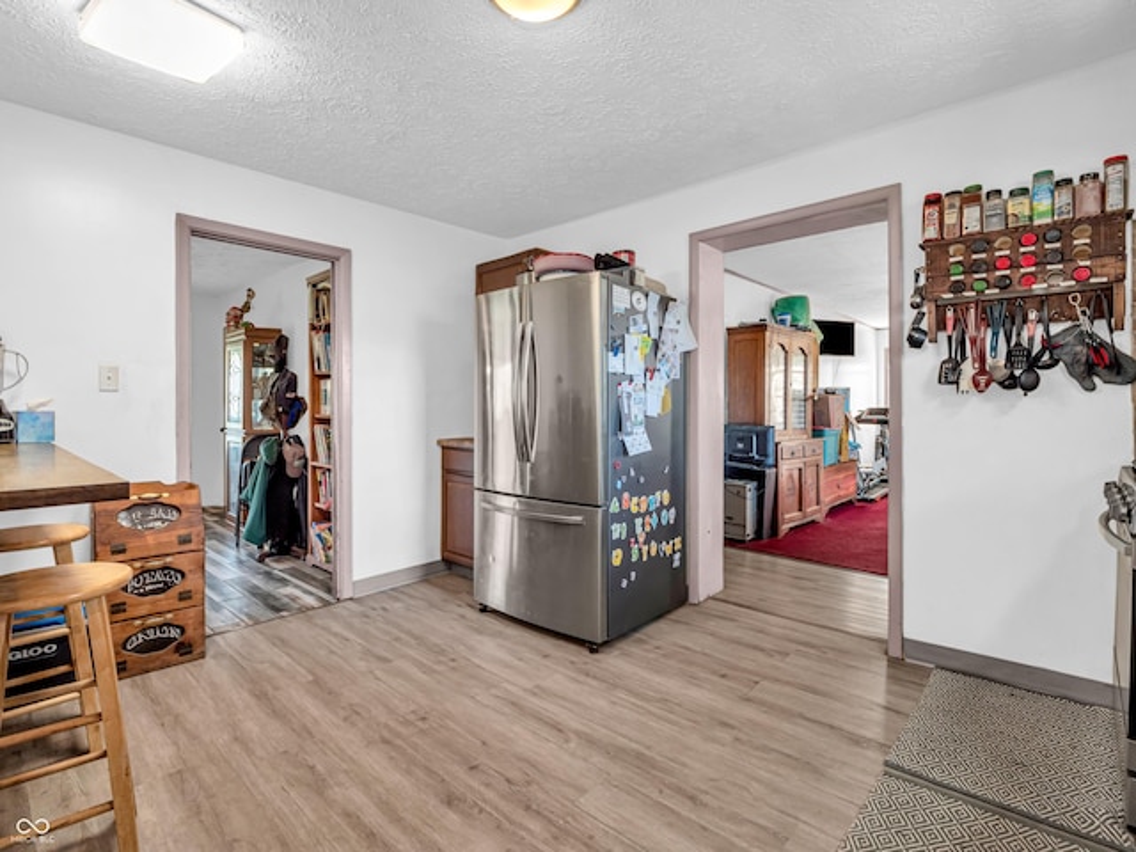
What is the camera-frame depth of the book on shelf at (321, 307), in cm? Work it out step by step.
Edges: (321, 284), (321, 325)
Actual span across the line of sight ≈ 30.6 cm
Span in pixels = 325 − 284 = 41 px
Focal length ≈ 580 px
Depth = focal length × actual span ÷ span in pixels = 580 × 30.6 ÷ 41 = 432.9 cm
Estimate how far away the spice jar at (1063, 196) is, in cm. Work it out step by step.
Edges: (1064, 177), (1063, 220)
Actual span across the line of sight ≈ 16.5 cm
Span in pixels = √((1064 − 1063)² + (220 − 177)²) = 43 px
Depth = focal length × actual span ÷ span in pixels = 580 × 16.5 ÷ 43 = 222.6 cm
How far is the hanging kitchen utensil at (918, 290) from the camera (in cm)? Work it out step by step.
Edges: (919, 266), (916, 310)
Actual span across the line of sight ≈ 19.6 cm
Span in pixels = √((919 − 916)² + (310 − 266)²) = 44 px
Depth = focal length × actual span ÷ span in pixels = 580 × 19.6 ÷ 44 = 258.4 cm
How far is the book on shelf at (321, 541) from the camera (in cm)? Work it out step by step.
Edges: (322, 522), (322, 564)
Actual span across the line of sight ≈ 31.0 cm
Span in pixels = 564 − 522 = 42 px
Depth = focal length × actual span ÷ span in pixels = 580 × 31.0 ÷ 42 = 428.1 cm
